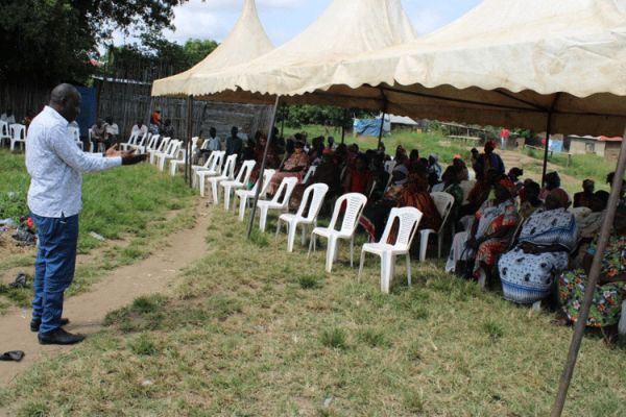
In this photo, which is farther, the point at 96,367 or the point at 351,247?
the point at 351,247

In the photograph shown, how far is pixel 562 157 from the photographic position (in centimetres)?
3155

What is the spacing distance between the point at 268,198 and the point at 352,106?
12.7 ft

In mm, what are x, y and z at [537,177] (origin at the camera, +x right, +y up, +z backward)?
(8917, 1221, -22875)

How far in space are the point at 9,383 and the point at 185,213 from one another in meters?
6.49

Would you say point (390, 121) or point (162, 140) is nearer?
point (162, 140)

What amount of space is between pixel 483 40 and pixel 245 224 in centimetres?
510

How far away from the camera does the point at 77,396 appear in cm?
360

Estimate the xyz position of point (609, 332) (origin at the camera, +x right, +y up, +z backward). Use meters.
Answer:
(2.53, -1.05, -4.91)

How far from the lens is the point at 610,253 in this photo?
16.7 feet

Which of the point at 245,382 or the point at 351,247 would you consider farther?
the point at 351,247

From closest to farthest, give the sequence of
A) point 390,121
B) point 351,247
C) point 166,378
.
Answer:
point 166,378
point 351,247
point 390,121

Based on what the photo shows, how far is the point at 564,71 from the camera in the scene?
413 centimetres

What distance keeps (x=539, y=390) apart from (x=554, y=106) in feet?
22.3

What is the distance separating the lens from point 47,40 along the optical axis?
1584cm

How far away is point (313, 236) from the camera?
24.7 ft

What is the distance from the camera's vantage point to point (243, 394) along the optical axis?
376 cm

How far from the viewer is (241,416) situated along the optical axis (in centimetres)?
353

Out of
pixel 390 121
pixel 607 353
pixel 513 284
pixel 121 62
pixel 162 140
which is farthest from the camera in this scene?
pixel 390 121

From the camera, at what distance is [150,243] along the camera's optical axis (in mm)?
7859

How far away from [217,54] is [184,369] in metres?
11.1

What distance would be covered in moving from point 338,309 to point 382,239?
134 cm

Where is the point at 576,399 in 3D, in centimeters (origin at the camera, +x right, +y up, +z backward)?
(179, -130, -392)
